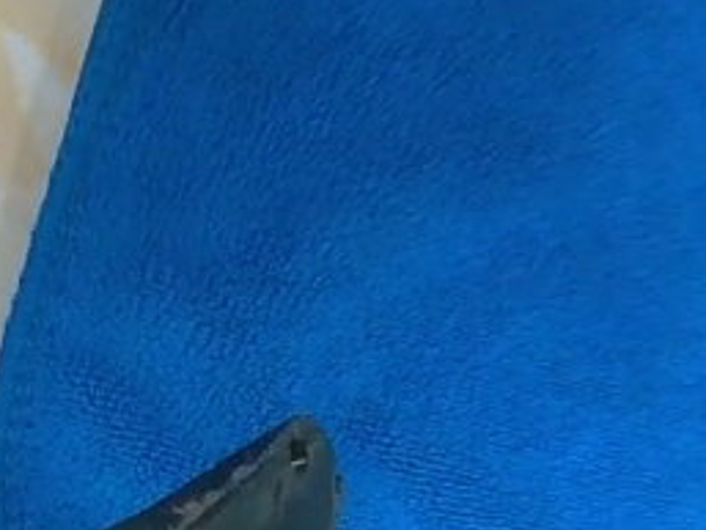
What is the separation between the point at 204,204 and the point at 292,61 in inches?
1.01

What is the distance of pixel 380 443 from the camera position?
208 mm

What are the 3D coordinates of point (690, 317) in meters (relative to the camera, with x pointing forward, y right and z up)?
(0.212, 0.062, -0.010)

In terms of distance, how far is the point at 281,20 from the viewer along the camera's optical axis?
7.27 inches

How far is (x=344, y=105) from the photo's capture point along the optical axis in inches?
7.48

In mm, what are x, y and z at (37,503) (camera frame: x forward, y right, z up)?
(200, -48, -38)

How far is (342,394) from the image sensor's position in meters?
0.20

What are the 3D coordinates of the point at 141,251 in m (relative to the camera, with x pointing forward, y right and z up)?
(0.191, -0.030, 0.002)

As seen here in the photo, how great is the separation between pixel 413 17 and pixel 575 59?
28 millimetres

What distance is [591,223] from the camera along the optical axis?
203mm

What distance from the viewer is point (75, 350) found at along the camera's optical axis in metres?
0.19

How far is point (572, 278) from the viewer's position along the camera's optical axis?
206 millimetres

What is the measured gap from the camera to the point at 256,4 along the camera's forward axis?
0.18m

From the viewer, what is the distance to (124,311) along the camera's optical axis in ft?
0.64
